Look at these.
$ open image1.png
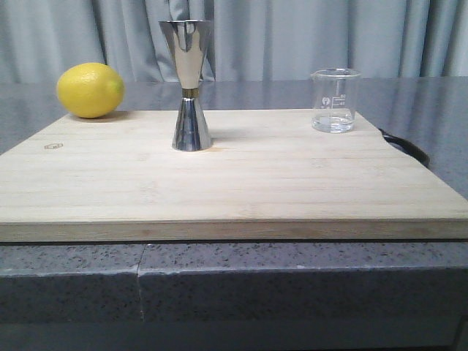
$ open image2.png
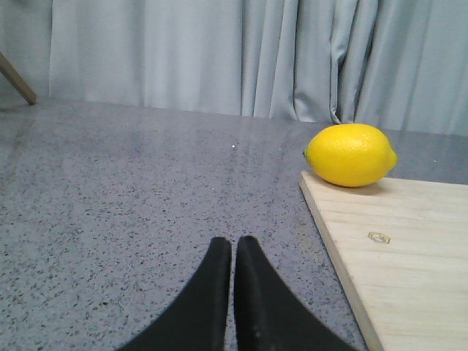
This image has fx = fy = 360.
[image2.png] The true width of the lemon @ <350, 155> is 0.079 m.
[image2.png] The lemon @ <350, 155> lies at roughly 0.356 m from the camera.
